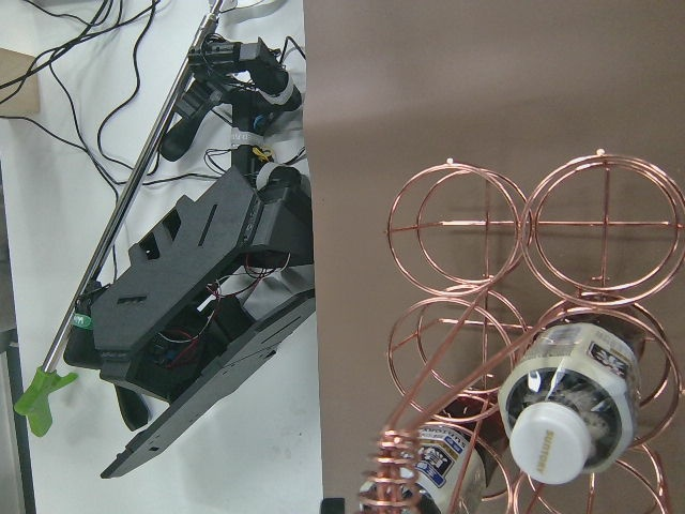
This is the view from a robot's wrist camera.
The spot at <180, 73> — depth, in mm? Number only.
650

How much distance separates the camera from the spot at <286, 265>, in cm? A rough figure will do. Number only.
59

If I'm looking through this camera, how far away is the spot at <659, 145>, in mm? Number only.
371

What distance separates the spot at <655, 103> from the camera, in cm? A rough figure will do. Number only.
37

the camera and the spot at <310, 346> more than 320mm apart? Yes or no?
yes

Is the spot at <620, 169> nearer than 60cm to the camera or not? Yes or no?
yes

